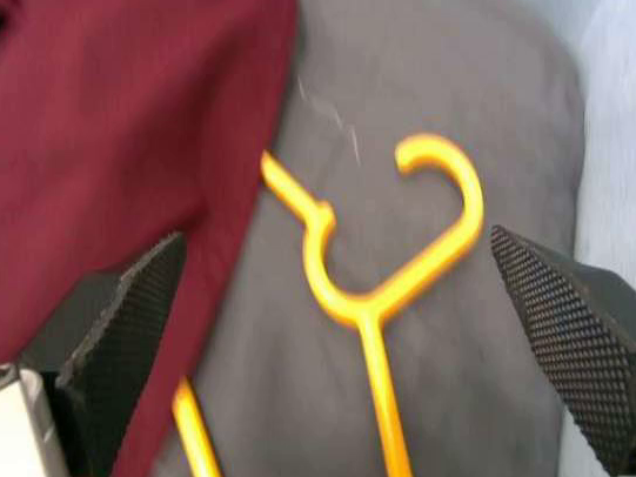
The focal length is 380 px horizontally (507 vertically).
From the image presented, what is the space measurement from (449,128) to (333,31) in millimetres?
119

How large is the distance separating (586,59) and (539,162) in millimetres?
102

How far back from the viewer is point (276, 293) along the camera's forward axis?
0.238m

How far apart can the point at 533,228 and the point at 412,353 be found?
0.427 ft

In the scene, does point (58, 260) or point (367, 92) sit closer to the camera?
point (58, 260)

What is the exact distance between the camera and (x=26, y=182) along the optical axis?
203 mm

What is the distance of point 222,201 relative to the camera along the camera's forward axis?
0.246 metres

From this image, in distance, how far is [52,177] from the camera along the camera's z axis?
0.203m

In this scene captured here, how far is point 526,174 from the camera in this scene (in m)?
0.317

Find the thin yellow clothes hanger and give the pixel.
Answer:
(374, 301)

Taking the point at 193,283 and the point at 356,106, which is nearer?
the point at 193,283

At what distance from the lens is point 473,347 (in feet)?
0.819

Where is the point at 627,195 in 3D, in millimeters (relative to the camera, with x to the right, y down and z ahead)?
(190, -20, 240)

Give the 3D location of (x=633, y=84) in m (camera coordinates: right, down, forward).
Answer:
(0.219, -0.081, 0.273)

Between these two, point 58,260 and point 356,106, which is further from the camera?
point 356,106

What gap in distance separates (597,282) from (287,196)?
188 mm

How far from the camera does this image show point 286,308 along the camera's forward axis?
9.30 inches

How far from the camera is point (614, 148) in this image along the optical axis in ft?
0.888
